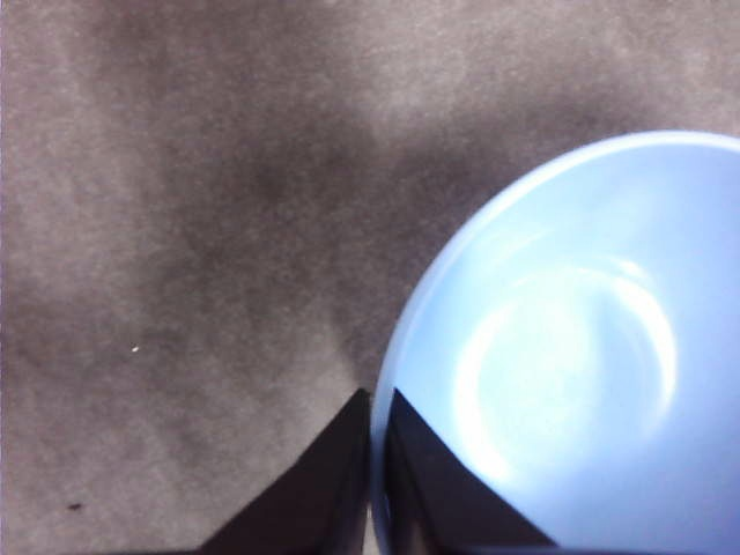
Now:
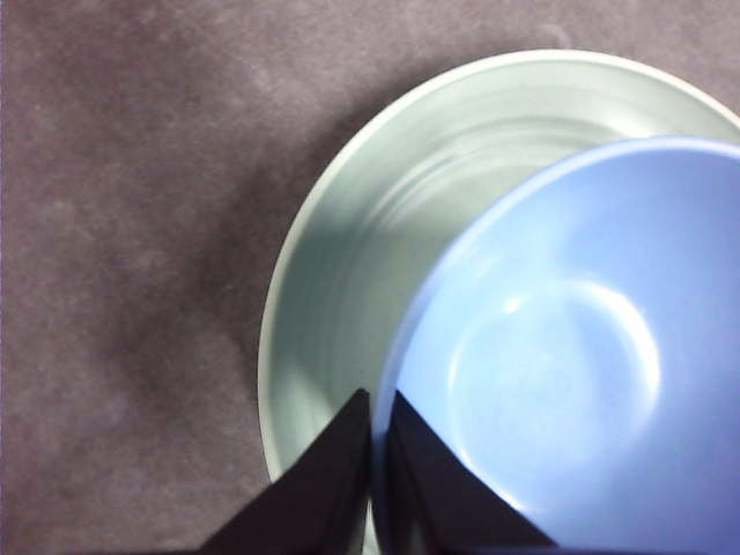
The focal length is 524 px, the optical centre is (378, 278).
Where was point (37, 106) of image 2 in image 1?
out of view
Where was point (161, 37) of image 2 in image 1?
out of view
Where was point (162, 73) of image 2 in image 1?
out of view
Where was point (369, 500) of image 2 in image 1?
on the gripper
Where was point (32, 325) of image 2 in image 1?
out of view
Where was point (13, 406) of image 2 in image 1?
out of view
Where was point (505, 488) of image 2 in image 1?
out of view
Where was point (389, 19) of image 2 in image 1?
out of view
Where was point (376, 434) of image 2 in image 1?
on the gripper
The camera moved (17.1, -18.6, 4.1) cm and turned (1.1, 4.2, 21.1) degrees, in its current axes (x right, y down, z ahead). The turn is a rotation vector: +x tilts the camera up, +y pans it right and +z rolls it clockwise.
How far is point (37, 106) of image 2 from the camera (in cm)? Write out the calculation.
Match in image 1: out of view, so can't triangulate
Estimated depth ≈ 16.5 cm
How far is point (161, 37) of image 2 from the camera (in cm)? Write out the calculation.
Match in image 1: out of view, so can't triangulate
Estimated depth ≈ 17.4 cm
